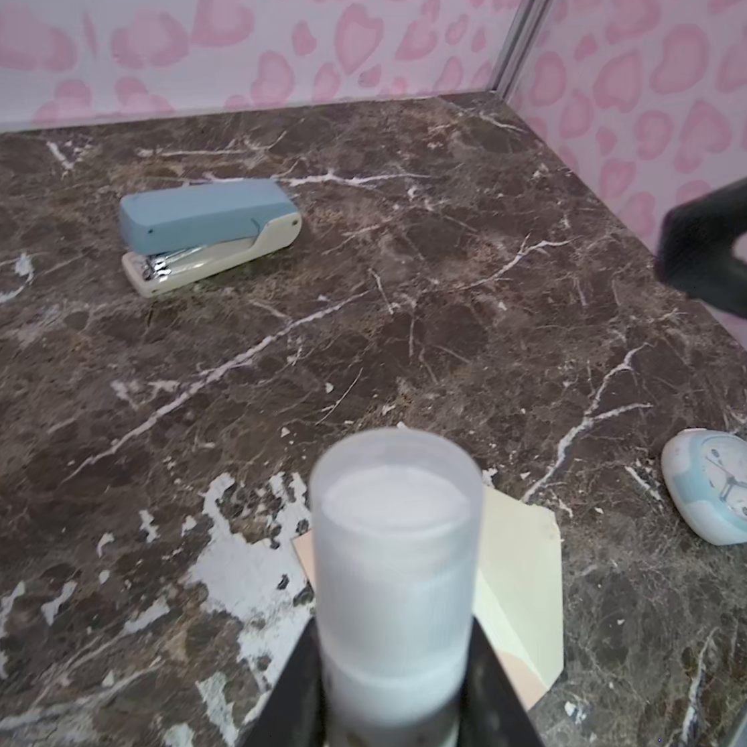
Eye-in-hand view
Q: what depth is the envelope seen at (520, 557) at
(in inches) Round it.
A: 13in
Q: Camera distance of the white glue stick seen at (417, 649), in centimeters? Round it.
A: 6cm
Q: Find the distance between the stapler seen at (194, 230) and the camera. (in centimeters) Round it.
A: 35cm
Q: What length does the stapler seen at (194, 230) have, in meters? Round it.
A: 0.14m
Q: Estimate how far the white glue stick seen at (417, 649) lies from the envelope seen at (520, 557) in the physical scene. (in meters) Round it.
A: 0.29m
